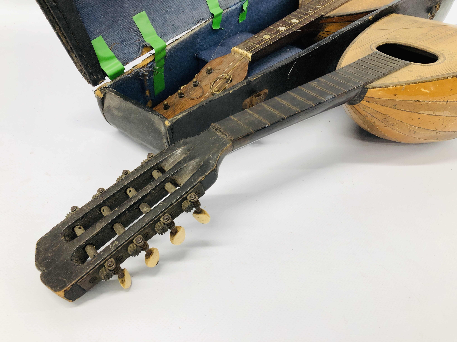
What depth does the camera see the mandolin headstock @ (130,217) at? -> 39 cm
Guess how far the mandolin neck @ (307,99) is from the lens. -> 43 cm
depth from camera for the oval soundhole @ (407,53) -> 53 cm
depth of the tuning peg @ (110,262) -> 36 cm
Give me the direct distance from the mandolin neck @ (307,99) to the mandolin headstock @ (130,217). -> 17 cm
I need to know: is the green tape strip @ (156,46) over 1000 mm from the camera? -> no
